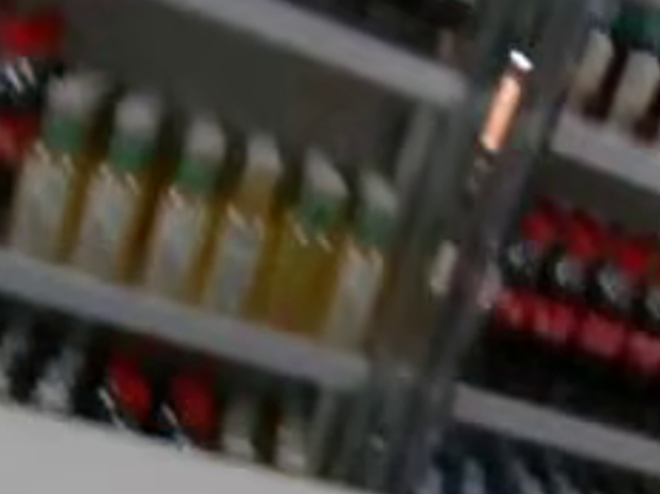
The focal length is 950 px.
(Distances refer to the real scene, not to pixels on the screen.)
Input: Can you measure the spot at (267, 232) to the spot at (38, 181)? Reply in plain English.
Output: The distance is about 9.9 inches.
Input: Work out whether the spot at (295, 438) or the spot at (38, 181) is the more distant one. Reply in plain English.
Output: The spot at (295, 438), I'd say.
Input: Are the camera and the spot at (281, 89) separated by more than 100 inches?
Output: no
